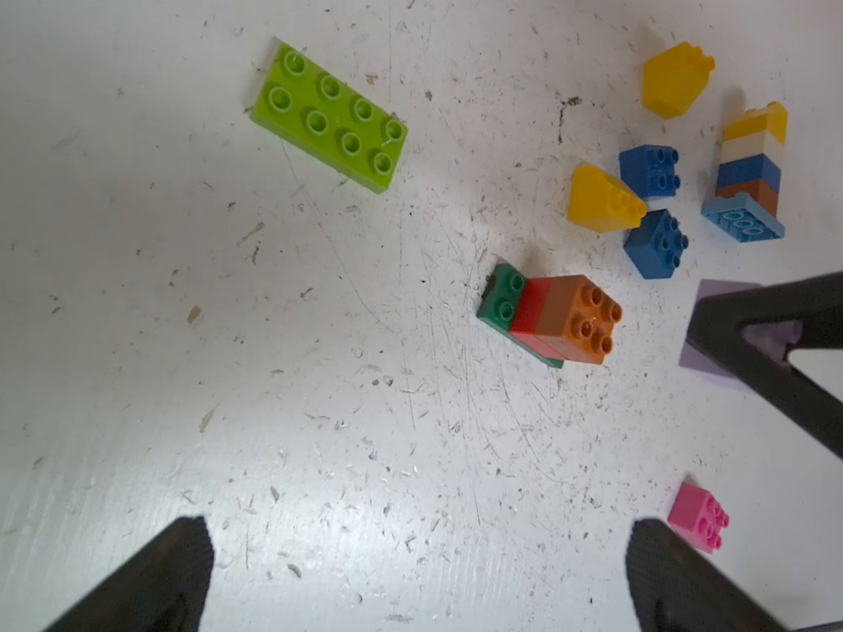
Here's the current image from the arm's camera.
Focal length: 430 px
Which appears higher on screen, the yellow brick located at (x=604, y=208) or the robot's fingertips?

the yellow brick located at (x=604, y=208)

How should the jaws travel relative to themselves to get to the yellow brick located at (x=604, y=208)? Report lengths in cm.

10.8 cm right, then 1.8 cm up, then 18.4 cm forward

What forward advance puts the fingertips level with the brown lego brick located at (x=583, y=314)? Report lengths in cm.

11.8 cm

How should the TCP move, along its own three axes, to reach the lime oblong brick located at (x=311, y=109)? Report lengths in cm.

4.5 cm left, then 7.2 cm up, then 13.5 cm forward

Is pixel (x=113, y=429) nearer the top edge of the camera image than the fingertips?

yes

